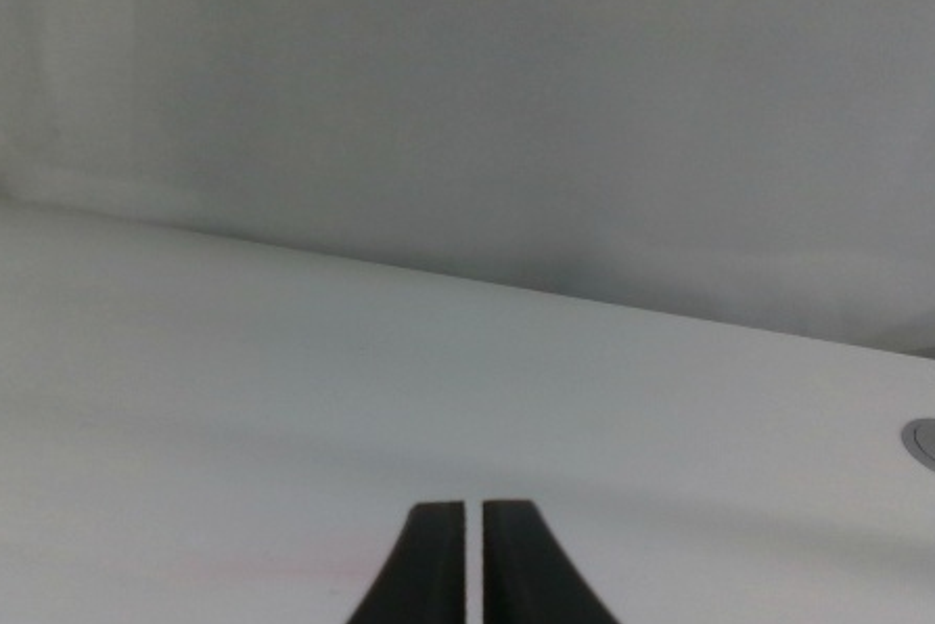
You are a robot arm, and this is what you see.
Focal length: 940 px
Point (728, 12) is 17.5cm above the tabletop.
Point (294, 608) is 0.0cm above the tabletop.
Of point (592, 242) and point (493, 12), point (592, 242) is lower.
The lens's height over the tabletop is 26.4cm.
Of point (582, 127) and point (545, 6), point (545, 6) is higher.
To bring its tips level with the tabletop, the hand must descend 17.9cm.
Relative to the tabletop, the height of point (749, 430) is 0.0cm.
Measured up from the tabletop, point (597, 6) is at 16.8cm.
